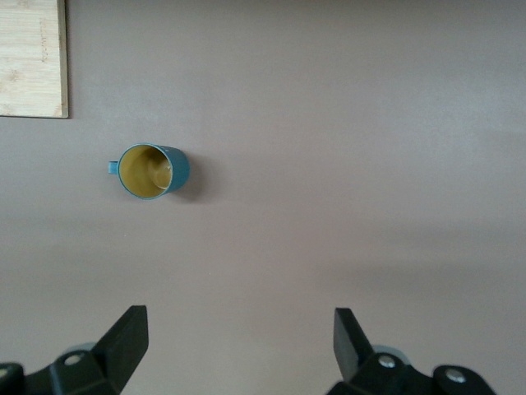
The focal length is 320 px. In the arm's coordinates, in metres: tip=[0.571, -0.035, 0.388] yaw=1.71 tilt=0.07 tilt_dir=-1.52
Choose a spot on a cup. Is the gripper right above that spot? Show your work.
Cup: pixel (150, 170)
Going straight down, the gripper lands at: (271, 208)
Gap right in the picture ≈ -0.208 m
Gap up in the picture ≈ 0.067 m
Picture right, in the arm's axes = (cos(yaw), sin(yaw)) = (cos(1.71), sin(1.71)) = (-0.139, 0.990)
Picture up, in the arm's axes = (-sin(yaw), cos(yaw)) = (-0.990, -0.139)
Move = gap right * picture right + gap up * picture up = -0.208 * (-0.139, 0.990) + 0.067 * (-0.990, -0.139) = (-0.037, -0.215) m
Target = tip + move = (0.571, -0.035) + (-0.037, -0.215) = (0.534, -0.250) m
Length of the move = sqrt((-0.037)^2 + (-0.215)^2) = 0.218 m
Lined up (within 0.02 m)? 0.218 >= 0.02, so no
